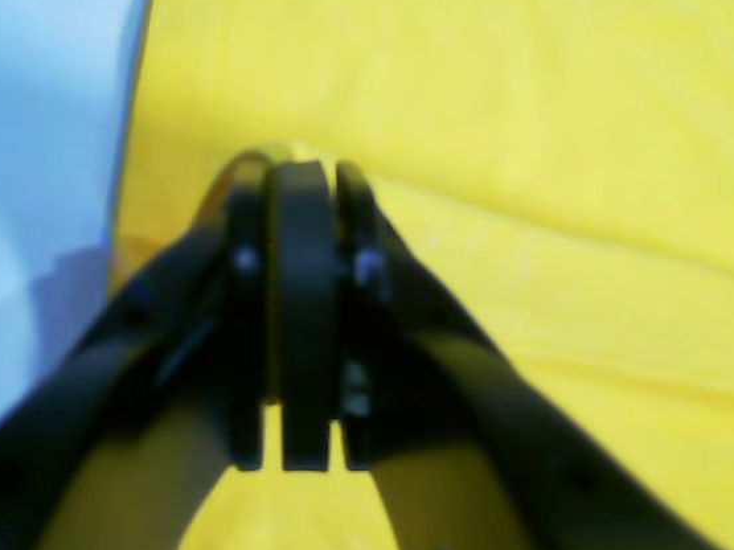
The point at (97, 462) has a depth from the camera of 64 mm.
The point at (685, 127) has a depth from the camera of 240 mm.
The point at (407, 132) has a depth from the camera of 201 mm.
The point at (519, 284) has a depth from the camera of 210 mm.
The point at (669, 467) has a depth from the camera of 221 mm.
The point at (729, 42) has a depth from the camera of 252 mm.
